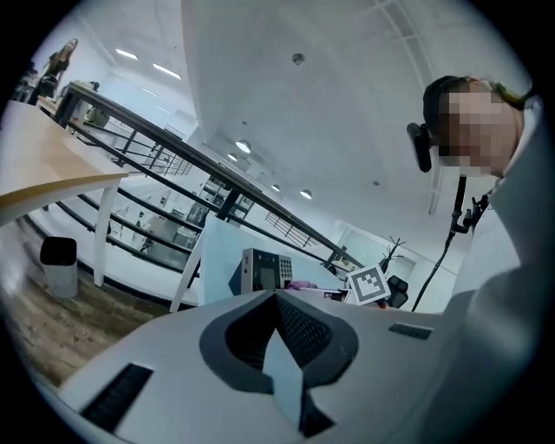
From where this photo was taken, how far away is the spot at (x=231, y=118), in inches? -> Approx. 130.6 in.
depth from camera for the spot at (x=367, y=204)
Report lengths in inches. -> Approx. 155.9 in.
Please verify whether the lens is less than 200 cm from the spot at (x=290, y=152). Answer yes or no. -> No.
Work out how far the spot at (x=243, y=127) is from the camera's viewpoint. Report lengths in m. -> Approx. 3.618 m.
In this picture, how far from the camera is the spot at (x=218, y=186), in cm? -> Approx. 666.5 cm.
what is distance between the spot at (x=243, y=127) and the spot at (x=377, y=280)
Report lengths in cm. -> Approx. 481.3 cm.
